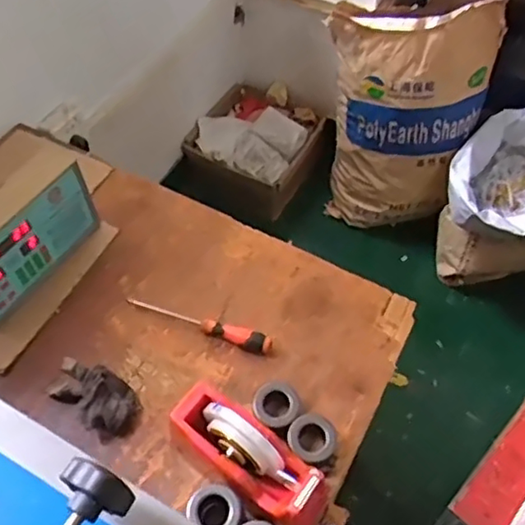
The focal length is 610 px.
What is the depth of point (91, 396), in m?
0.773
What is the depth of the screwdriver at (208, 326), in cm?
88.8
